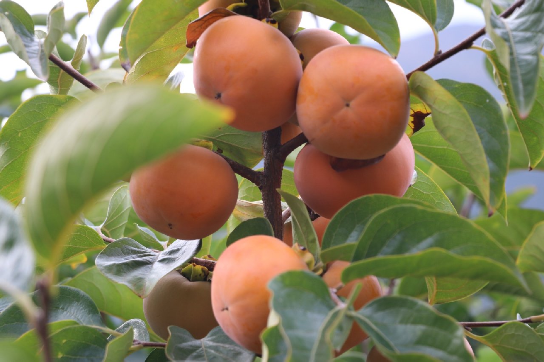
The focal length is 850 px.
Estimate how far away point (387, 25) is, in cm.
58.9
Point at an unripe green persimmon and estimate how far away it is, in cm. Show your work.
Position in the image: (180, 306)
Endpoints: (143, 298), (213, 313)
Size in pixels = sqrt((213 - 143)^2 + (313 - 298)^2) = 72 px
Real size: about 5.4 cm
Distance = focal length * real size / size in pixels = 850 * 5.4 / 72 = 63.8 cm
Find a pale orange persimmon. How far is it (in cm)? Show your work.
Position in the image: (248, 285)
Endpoints: (231, 338), (266, 236)
Size in pixels = sqrt((266 - 231)^2 + (338 - 236)^2) = 108 px
Real size: about 6.5 cm
Distance = focal length * real size / size in pixels = 850 * 6.5 / 108 = 51.2 cm
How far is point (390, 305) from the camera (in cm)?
50.8
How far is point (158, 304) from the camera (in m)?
0.66
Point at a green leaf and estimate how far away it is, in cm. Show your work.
Position in the image: (104, 152)
Endpoints: (25, 213), (182, 96)
Size in pixels = sqrt((182 - 25)^2 + (213 - 96)^2) = 196 px
Real size: about 9.7 cm
Distance = focal length * real size / size in pixels = 850 * 9.7 / 196 = 42.1 cm
